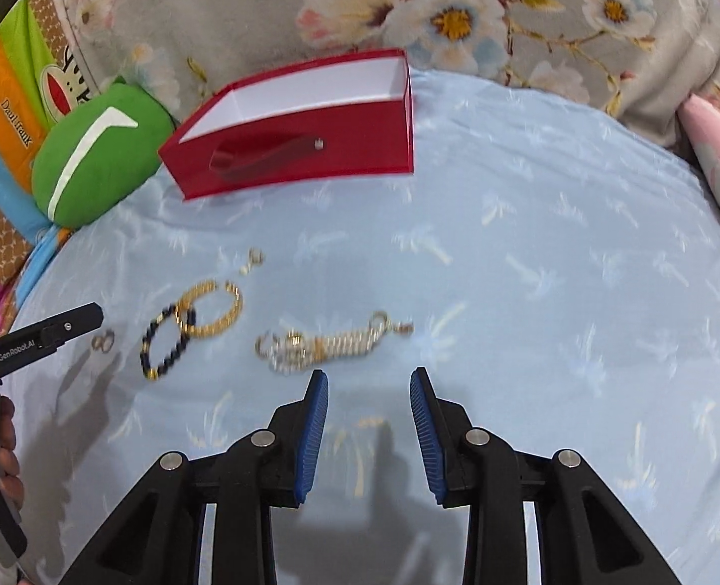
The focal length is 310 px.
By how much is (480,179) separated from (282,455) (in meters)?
0.329

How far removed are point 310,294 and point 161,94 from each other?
2.025ft

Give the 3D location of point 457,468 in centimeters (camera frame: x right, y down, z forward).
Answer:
(2.4, 4.4, 6.7)

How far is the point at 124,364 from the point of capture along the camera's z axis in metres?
0.210

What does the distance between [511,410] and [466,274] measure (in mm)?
108

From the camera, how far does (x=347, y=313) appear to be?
0.708ft

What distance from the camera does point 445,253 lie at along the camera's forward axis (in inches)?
9.53

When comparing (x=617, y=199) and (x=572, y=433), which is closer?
(x=572, y=433)

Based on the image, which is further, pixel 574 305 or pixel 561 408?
pixel 574 305

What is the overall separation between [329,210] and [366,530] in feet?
0.890

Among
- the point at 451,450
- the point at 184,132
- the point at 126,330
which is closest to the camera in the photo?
the point at 451,450

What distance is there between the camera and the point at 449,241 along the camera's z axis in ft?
0.824

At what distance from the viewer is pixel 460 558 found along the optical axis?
0.104 metres

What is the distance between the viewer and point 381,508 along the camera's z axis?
0.129 meters

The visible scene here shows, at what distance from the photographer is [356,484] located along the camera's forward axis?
0.140 meters

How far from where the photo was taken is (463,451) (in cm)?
7.2

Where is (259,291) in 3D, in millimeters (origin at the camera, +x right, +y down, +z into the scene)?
(-80, -1, 241)
